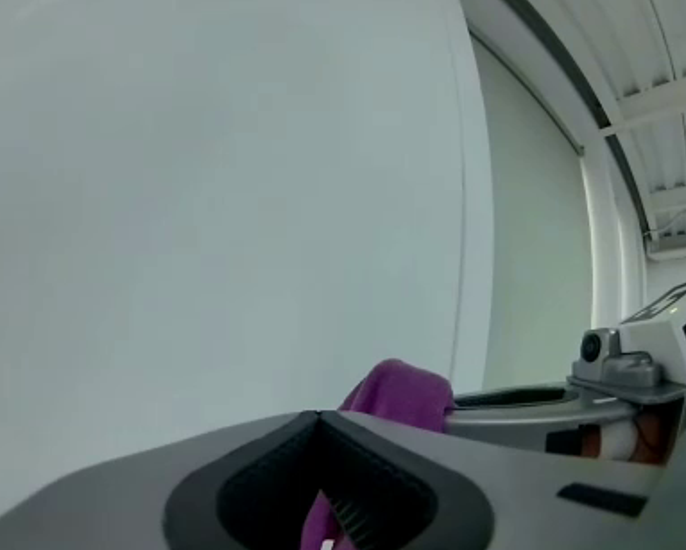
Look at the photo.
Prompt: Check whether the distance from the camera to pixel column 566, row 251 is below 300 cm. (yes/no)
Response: Yes.

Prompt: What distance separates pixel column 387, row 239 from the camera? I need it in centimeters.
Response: 37.7 cm.

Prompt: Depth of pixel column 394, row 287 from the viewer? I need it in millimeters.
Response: 376 mm.

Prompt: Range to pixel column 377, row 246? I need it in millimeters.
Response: 367 mm.

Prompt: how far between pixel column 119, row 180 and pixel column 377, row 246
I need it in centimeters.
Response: 32.1 cm.

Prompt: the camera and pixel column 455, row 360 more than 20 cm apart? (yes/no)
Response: Yes.

